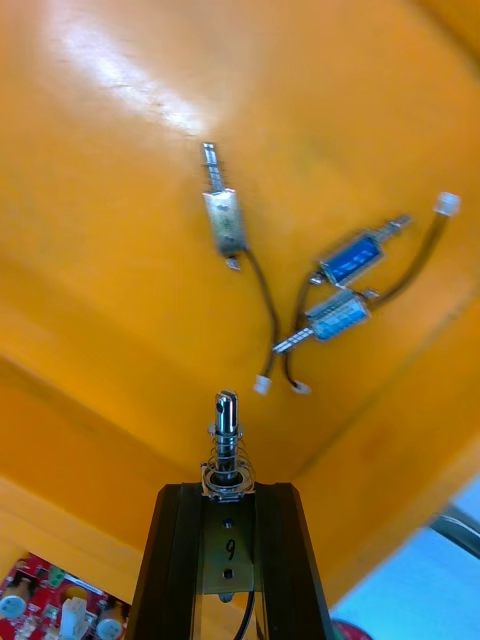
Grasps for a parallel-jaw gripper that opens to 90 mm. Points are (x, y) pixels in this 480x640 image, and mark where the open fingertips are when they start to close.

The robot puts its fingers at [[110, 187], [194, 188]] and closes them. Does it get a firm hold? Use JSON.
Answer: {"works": false, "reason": "misses"}

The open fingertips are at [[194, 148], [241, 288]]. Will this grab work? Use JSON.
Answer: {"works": true}

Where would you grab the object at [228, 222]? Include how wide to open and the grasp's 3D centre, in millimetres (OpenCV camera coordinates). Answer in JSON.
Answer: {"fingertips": [[190, 222], [259, 206]], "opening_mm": 36, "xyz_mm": [-3, -48, 197]}

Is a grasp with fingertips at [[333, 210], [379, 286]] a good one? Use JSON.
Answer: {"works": true}

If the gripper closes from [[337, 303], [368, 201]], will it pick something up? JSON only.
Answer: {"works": false, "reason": "blocked"}

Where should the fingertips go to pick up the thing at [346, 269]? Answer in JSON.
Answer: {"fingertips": [[339, 219], [374, 279]]}

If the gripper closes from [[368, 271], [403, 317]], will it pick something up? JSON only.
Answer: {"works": false, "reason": "slips"}

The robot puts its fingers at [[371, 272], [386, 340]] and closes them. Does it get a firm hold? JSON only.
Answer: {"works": false, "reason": "slips"}

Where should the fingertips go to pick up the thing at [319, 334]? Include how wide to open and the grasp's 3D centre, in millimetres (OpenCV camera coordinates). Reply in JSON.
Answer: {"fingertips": [[309, 292], [345, 338]], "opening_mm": 34, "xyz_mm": [53, 3, 214]}

